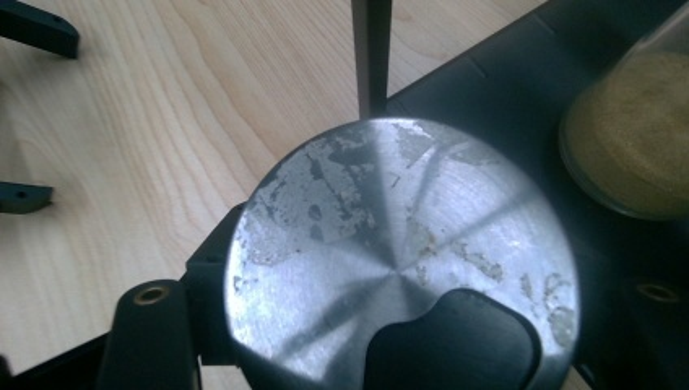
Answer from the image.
Operator: I want the one farther from the camera, the point at [504, 353] or the point at [197, 156].
Robot: The point at [197, 156]
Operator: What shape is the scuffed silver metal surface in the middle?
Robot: round
Operator: How much distance separates the camera from the point @ [402, 252]?
Robot: About 6.9 cm
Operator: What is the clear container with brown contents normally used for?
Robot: holding or storing things
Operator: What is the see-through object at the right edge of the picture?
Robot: a glass container
Operator: Give the 3D distance separating the point at [423, 190] and the point @ [402, 252].
Robot: About 1.3 cm
Operator: If I drew a straight line from the point at [564, 288] to the point at [197, 156], how long would it be?
Robot: About 22.4 cm
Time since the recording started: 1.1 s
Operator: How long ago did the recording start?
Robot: 1.1 s
